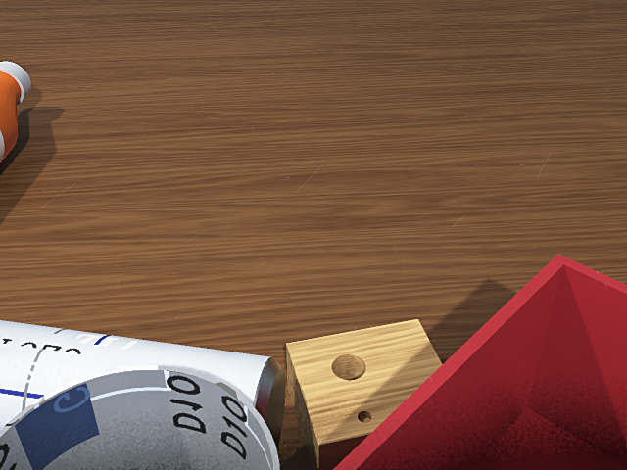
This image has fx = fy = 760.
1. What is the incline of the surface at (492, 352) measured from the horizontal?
About 90 deg
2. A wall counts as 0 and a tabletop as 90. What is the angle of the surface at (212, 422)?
About 4 deg
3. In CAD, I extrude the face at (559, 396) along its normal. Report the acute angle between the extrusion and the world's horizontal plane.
About 0 deg
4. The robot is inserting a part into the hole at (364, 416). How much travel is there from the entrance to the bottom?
About 0.4cm
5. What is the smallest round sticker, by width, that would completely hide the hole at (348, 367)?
About 1.5cm
